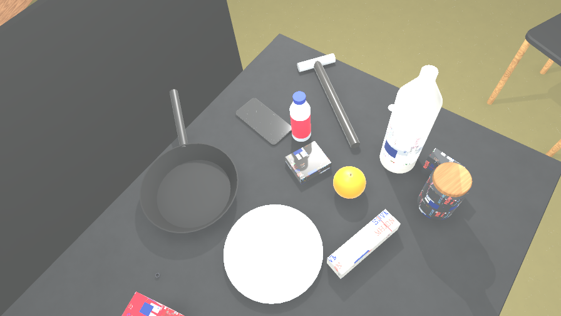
Of the pan at (x=188, y=183) and the bottle at (x=411, y=121), nearest the camera position is the bottle.
The depth of the hammer at (x=331, y=94) is 104 cm.
Point (x=444, y=93) sits deeper in the scene than point (x=173, y=190), by 111 cm.
Looking through the camera, point (x=219, y=78) is about 146 cm away.
Looking at point (x=285, y=100) and point (x=388, y=32), what sits nearer the lens is point (x=285, y=100).
The 3D distance between the hammer at (x=331, y=94) and the bottle at (x=411, y=121) comes to 33 cm.
The 3D distance between point (x=64, y=111) and the pan at (x=188, y=183) comes to 37 cm.
From the lens, point (x=427, y=192) is about 80 cm away.
